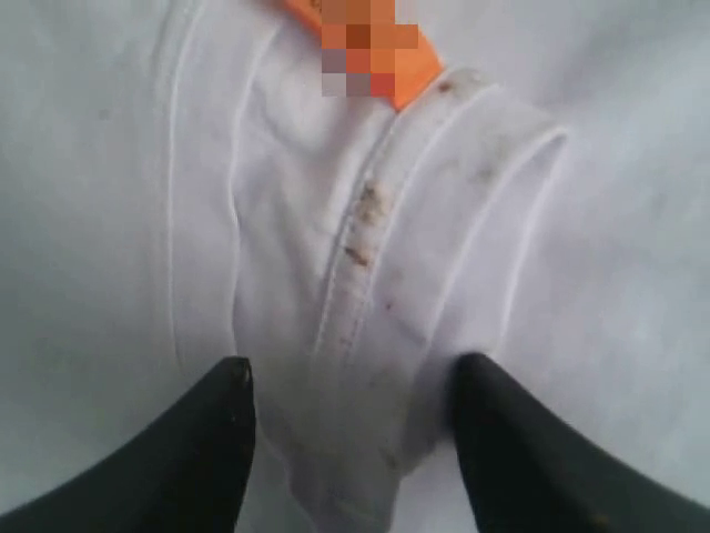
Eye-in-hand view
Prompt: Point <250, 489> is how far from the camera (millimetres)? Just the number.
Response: 132

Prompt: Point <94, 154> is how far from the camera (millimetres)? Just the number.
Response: 171

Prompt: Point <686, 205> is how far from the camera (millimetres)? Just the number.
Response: 115

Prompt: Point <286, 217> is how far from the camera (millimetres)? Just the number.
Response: 138

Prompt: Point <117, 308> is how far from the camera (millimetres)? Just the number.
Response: 166

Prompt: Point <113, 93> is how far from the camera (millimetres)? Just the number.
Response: 169

